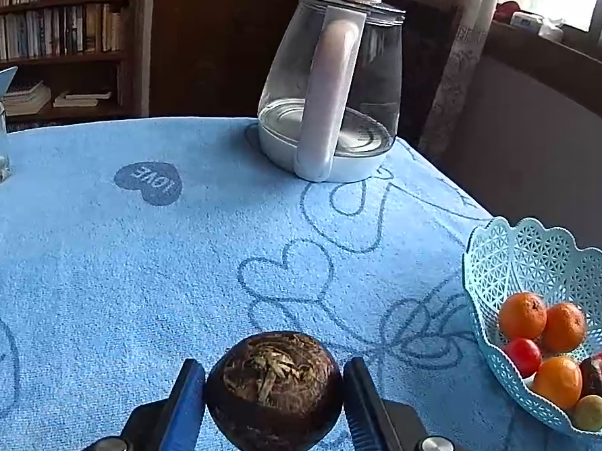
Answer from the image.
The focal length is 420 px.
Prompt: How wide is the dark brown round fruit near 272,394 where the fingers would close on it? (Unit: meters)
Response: 0.040 m

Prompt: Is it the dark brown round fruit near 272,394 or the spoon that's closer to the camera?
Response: The dark brown round fruit

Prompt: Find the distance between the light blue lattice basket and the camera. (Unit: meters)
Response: 0.310 m

